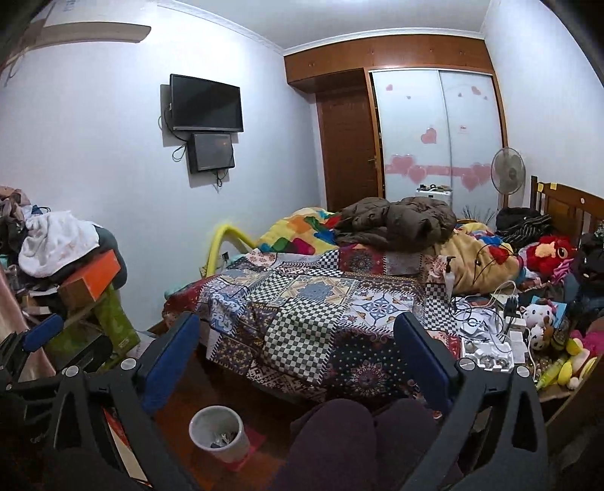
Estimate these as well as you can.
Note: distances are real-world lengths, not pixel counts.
<question>what is distance between the spot at pixel (161, 417) and the spot at pixel (425, 104)
No need to be exact. Spell it out.</question>
<answer>Three hundred twenty-two centimetres.</answer>
<question>Is the spot at pixel (425, 104) farther from the camera than the spot at pixel (161, 417)? True or false?</question>
<answer>True.</answer>
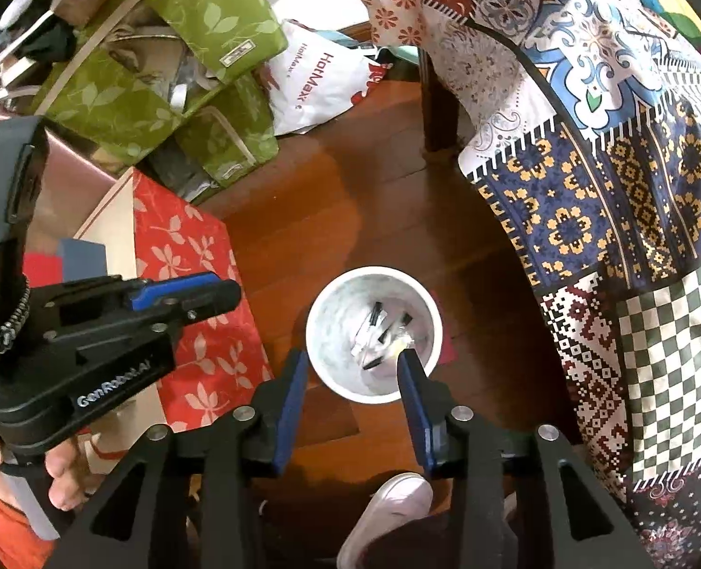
<question>what is distance between the spot at pixel (116, 350) and the spot at pixel (334, 455)
No need to be exact. Spell it out.</question>
<answer>Fifty-eight centimetres.</answer>
<question>Is the spot at pixel (310, 185) farther from the camera than the spot at pixel (226, 90)? True or false?</question>
<answer>True.</answer>
